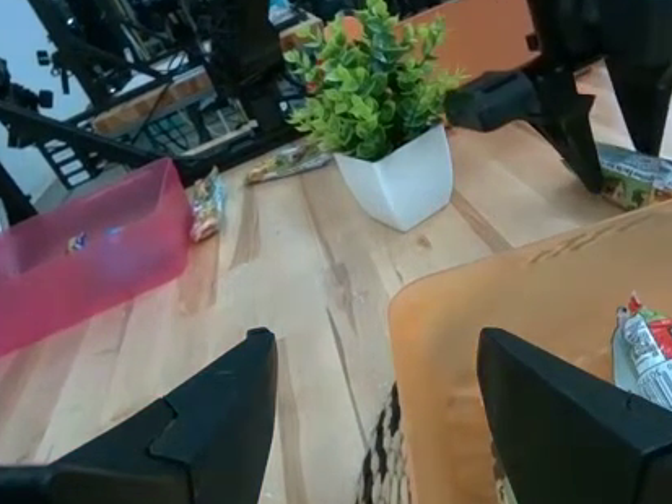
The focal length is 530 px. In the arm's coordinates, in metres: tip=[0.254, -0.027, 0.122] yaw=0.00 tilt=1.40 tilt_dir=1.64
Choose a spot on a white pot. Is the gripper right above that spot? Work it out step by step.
White pot: pixel (401, 186)
Spot straight below the gripper: below the image
Offset right in the image ~ 0.001 m
Offset up in the image ~ 0.280 m
Image right, in the arm's axes = (cos(yaw), sin(yaw)) = (cos(0.00), sin(0.00)) = (1.000, 0.000)
Image up, in the arm's axes = (-sin(yaw), cos(yaw)) = (0.000, 1.000)
Move = offset right * image right + offset up * image up = 0.001 * (1.000, 0.000) + 0.280 * (0.000, 1.000) = (0.001, 0.280) m
New position = tip + move = (0.254, -0.027) + (0.001, 0.280) = (0.255, 0.253) m
Length of the move = sqrt(0.001**2 + 0.280**2) = 0.280 m
Lined up (within 0.02 m)? 0.280 >= 0.02, so no
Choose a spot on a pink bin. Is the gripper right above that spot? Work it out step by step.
Pink bin: pixel (93, 252)
Spot straight below the gripper: below the image
Offset right in the image ~ -0.275 m
Offset up in the image ~ 0.325 m
Image right, in the arm's axes = (cos(yaw), sin(yaw)) = (cos(0.00), sin(0.00)) = (1.000, 0.000)
Image up, in the arm's axes = (-sin(yaw), cos(yaw)) = (0.000, 1.000)
Move = offset right * image right + offset up * image up = -0.275 * (1.000, 0.000) + 0.325 * (0.000, 1.000) = (-0.275, 0.325) m
New position = tip + move = (0.254, -0.027) + (-0.275, 0.325) = (-0.021, 0.298) m
Length of the move = sqrt((-0.275)**2 + 0.325**2) = 0.426 m
Lined up (within 0.02 m)? 0.426 >= 0.02, so no
